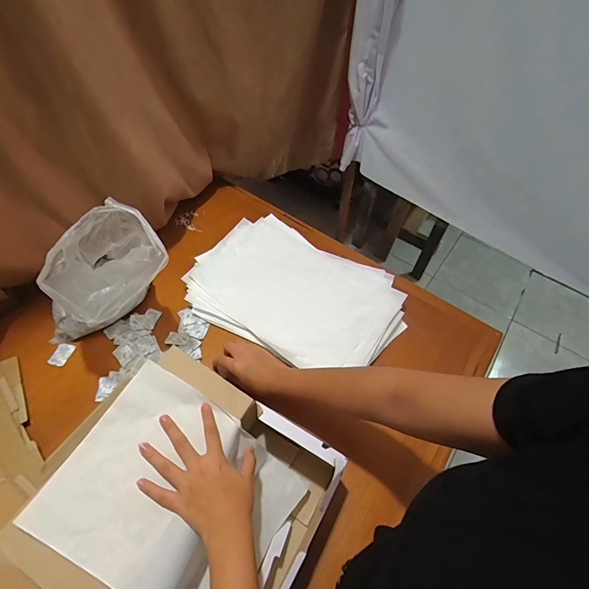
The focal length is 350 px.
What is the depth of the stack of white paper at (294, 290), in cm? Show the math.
Edge pixels: (197, 256), (384, 349)
Real size ≈ 41.7 cm
Size in pixels = √((384 - 197)² + (349 - 256)²) = 209 px
Depth = focal length · real size / size in pixels = 350 · 41.7 / 209 = 69.8 cm
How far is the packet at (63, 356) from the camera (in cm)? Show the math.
Edge pixels: (70, 343), (54, 366)
Real size ≈ 4.9 cm
Size in pixels = √((70 - 54)² + (366 - 343)²) = 28 px
Depth = focal length · real size / size in pixels = 350 · 4.9 / 28 = 61.3 cm
